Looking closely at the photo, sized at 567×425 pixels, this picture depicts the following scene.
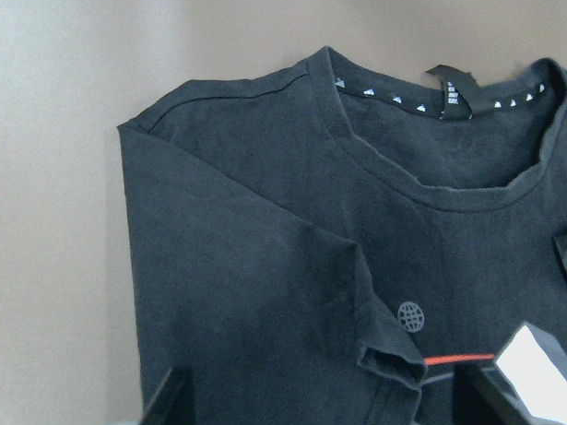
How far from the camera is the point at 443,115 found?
32.3cm

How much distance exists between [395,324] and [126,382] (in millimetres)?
156

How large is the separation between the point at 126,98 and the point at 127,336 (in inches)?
5.45

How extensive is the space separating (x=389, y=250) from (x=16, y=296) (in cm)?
21.3

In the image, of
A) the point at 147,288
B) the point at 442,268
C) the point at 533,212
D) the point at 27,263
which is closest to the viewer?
the point at 27,263

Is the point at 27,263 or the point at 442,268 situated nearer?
the point at 27,263

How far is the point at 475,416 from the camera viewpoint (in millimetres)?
118

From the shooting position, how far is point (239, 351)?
9.46 inches

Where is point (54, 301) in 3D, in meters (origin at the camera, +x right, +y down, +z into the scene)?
(-0.112, 0.044, 0.210)

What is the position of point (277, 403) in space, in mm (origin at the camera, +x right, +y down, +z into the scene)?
(-4, 107, 239)

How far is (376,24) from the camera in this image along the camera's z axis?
32.5 cm

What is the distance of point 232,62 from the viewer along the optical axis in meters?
0.285

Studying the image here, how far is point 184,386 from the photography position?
126 mm

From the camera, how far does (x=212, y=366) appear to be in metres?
0.235

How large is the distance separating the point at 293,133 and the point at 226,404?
0.558 feet

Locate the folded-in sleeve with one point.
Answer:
(362, 316)

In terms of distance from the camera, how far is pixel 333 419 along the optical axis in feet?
0.793

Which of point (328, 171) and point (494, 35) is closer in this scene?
point (328, 171)
